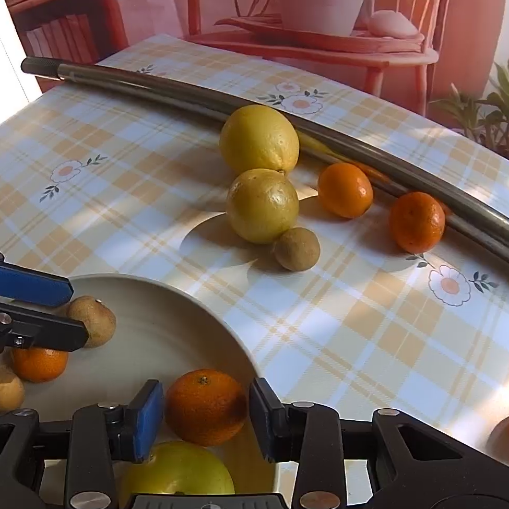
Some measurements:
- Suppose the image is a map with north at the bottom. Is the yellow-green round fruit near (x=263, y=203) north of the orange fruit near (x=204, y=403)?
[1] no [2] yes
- 1
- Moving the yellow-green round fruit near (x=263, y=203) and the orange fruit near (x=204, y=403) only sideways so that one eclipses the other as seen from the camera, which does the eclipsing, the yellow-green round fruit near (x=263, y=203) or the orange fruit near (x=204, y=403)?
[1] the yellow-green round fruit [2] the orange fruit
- 2
